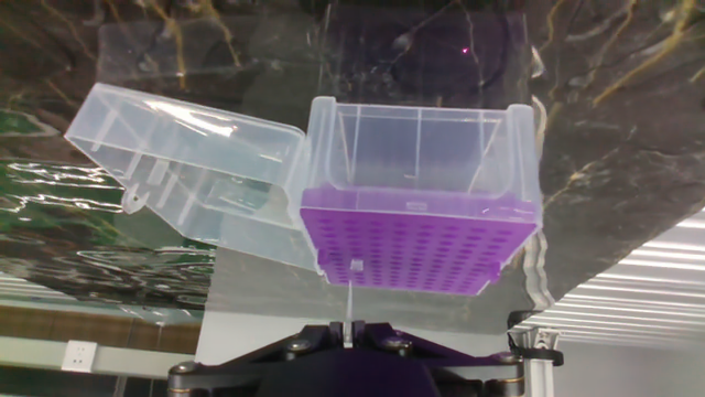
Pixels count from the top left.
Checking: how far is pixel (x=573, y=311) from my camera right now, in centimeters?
52.4 cm
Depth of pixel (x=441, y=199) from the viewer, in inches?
6.5 in
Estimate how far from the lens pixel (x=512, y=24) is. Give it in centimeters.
14.2 cm
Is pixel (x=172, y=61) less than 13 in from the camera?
Yes
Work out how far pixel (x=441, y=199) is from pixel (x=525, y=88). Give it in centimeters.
4.8 cm
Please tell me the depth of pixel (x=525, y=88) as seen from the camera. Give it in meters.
0.170 m
